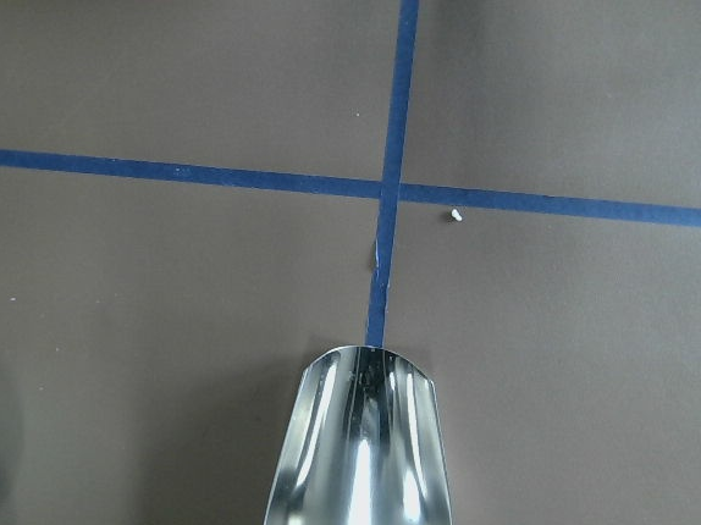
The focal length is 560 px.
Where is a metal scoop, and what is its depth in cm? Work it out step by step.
Location: (357, 509)
Edges: (277, 465), (443, 465)
Size in the image = 443 - 277 = 166 px
Actual size ~ 8.9 cm
Distance from the camera = focal length * actual size / size in the image = 560 * 8.9 / 166 = 30.0 cm
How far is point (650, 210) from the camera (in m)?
0.312
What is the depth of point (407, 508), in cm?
29.9
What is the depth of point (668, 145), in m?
0.311
